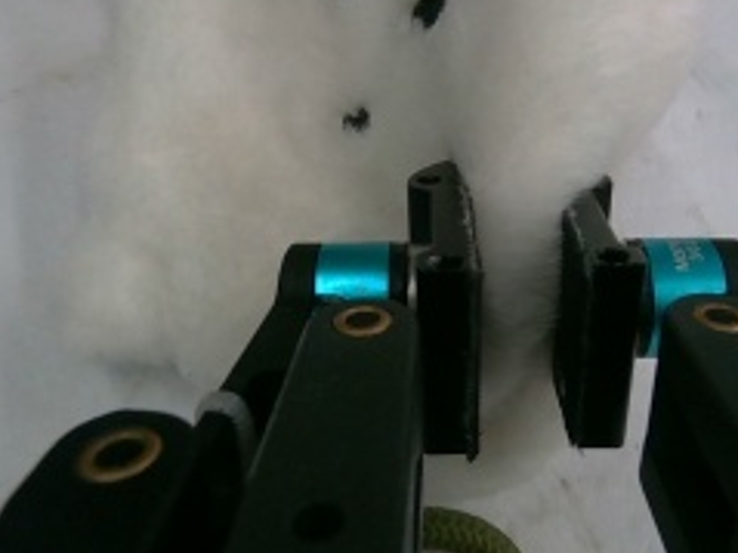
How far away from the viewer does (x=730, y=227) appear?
0.537 ft

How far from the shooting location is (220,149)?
0.14 metres

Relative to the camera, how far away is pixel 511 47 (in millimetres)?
94

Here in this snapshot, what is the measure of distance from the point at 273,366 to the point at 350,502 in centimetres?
2.9

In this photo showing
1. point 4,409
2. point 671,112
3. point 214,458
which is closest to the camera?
point 214,458

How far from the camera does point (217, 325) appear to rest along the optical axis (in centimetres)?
12.2

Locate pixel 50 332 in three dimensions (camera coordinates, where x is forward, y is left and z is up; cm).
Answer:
(14.2, 6.2, -1.1)

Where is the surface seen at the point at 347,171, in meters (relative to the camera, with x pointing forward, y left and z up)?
(0.140, 0.004, 0.022)

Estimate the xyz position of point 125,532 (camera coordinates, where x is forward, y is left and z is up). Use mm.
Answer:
(54, 18, -19)

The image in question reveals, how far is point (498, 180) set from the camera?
0.10 m

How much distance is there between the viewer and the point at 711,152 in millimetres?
176

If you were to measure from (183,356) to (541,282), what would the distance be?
0.07m

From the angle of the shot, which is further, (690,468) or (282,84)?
(282,84)

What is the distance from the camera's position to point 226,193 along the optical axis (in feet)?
0.45

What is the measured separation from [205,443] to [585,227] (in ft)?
0.18

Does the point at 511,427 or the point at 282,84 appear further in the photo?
the point at 282,84

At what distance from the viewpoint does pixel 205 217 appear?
133 mm

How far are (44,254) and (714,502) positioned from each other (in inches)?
5.37

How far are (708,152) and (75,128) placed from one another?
0.16 metres

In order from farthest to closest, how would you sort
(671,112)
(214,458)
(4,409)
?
(671,112)
(4,409)
(214,458)

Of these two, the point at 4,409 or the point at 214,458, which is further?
the point at 4,409

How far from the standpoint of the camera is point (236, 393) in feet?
0.25

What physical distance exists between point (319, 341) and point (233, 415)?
0.01 m
